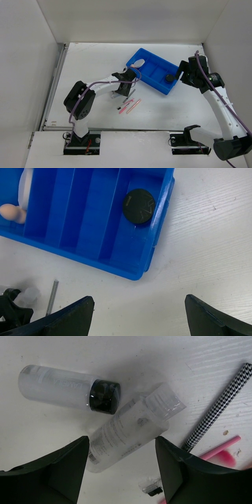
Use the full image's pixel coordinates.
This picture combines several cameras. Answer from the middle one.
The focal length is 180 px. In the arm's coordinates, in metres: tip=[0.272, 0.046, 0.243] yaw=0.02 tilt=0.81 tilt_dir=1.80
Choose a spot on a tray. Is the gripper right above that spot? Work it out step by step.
Tray: pixel (158, 224)
Where the gripper would land: (166, 275)
Error right in the image ≈ -0.004 m
Error up in the image ≈ 0.085 m
Image right, in the arm's axes = (cos(yaw), sin(yaw)) = (cos(0.02), sin(0.02)) = (1.000, 0.020)
Image up, in the arm's axes = (-sin(yaw), cos(yaw)) = (-0.020, 1.000)
Move = error right · image right + error up · image up = -0.004 · (1.000, 0.020) + 0.085 · (-0.020, 1.000) = (-0.006, 0.085) m
New position = tip + move = (0.272, 0.046) + (-0.006, 0.085) = (0.266, 0.131) m
Length of the move = √((-0.006)² + 0.085²) = 0.085 m
Lined up (within 0.02 m)? 0.085 ≥ 0.02, so no
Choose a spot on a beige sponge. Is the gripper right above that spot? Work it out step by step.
Beige sponge: pixel (11, 212)
Where the gripper would land: (166, 275)
Error right in the image ≈ -0.311 m
Error up in the image ≈ 0.132 m
Image right, in the arm's axes = (cos(yaw), sin(yaw)) = (cos(0.02), sin(0.02)) = (1.000, 0.020)
Image up, in the arm's axes = (-sin(yaw), cos(yaw)) = (-0.020, 1.000)
Move = error right · image right + error up · image up = -0.311 · (1.000, 0.020) + 0.132 · (-0.020, 1.000) = (-0.314, 0.126) m
New position = tip + move = (0.272, 0.046) + (-0.314, 0.126) = (-0.042, 0.172) m
Length of the move = √((-0.314)² + 0.126²) = 0.338 m
Lined up (within 0.02 m)? 0.338 ≥ 0.02, so no
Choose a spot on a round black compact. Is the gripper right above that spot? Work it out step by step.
Round black compact: pixel (139, 205)
Where the gripper would land: (166, 275)
Error right in the image ≈ -0.045 m
Error up in the image ≈ 0.130 m
Image right, in the arm's axes = (cos(yaw), sin(yaw)) = (cos(0.02), sin(0.02)) = (1.000, 0.020)
Image up, in the arm's axes = (-sin(yaw), cos(yaw)) = (-0.020, 1.000)
Move = error right · image right + error up · image up = -0.045 · (1.000, 0.020) + 0.130 · (-0.020, 1.000) = (-0.048, 0.129) m
New position = tip + move = (0.272, 0.046) + (-0.048, 0.129) = (0.224, 0.175) m
Length of the move = √((-0.048)² + 0.129²) = 0.138 m
Lined up (within 0.02 m)? 0.138 ≥ 0.02, so no
